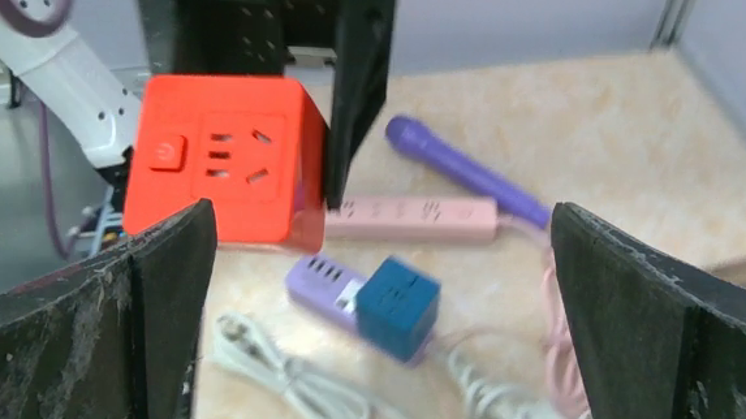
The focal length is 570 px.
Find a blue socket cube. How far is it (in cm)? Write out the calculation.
Pixel: (400, 292)
Endpoints: (375, 343), (418, 272)
Size in the image = sqrt((418 - 375)^2 + (343 - 272)^2) = 83 px
Real size: about 7.8 cm
Distance = focal length * real size / size in the image = 570 * 7.8 / 83 = 53.6 cm
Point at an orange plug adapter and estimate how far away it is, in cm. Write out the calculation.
Pixel: (231, 129)
Endpoints: (222, 244), (234, 75)
Size in the image = sqrt((234 - 222)^2 + (244 - 75)^2) = 169 px
Real size: about 6.0 cm
Distance = focal length * real size / size in the image = 570 * 6.0 / 169 = 20.2 cm
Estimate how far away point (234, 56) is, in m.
0.278
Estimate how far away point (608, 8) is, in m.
0.913
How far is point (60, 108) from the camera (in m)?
0.509
